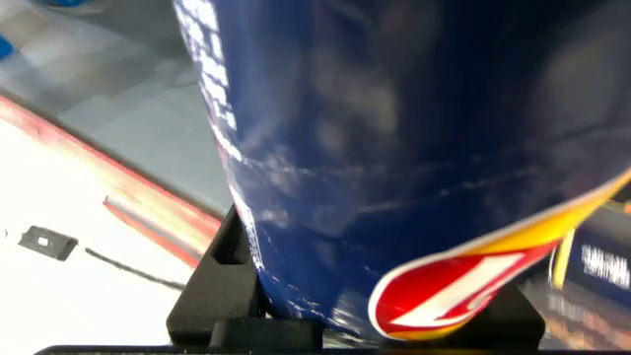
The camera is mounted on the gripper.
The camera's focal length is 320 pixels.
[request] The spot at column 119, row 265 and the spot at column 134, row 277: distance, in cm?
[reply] My estimate is 7.2 centimeters.
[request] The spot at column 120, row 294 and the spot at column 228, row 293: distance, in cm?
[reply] My estimate is 131.5 centimeters.
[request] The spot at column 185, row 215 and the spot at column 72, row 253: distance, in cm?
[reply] My estimate is 119.2 centimeters.
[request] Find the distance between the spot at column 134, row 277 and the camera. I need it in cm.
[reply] Depth: 116.0 centimeters.
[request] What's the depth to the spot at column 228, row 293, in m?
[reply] The camera is 0.078 meters from the spot at column 228, row 293.
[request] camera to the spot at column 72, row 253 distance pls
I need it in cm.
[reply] Somewhere near 117.9 centimeters.
